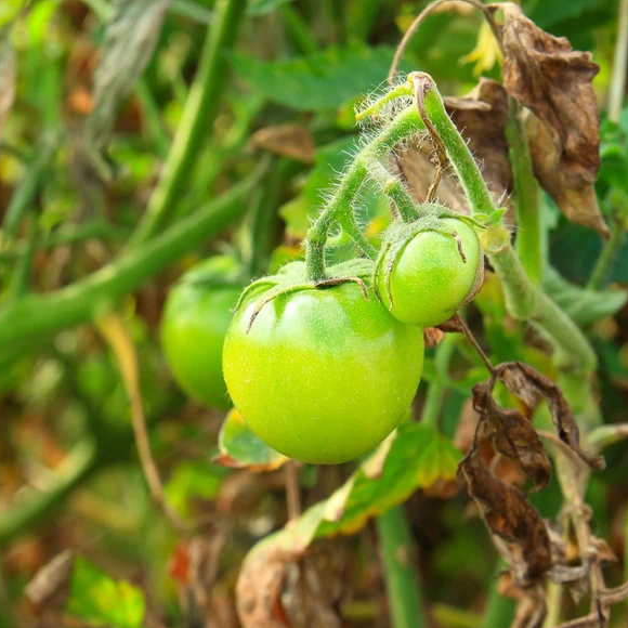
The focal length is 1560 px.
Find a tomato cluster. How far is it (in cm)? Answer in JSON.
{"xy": [321, 339], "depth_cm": 39.4}
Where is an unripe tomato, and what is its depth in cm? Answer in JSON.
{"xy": [322, 371], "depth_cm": 39.5}
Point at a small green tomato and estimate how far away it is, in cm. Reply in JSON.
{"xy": [201, 327], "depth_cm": 56.9}
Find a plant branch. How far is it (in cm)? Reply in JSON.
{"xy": [193, 118], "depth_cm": 59.6}
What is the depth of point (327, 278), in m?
0.397
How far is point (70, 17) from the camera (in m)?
0.752
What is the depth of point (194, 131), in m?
0.597
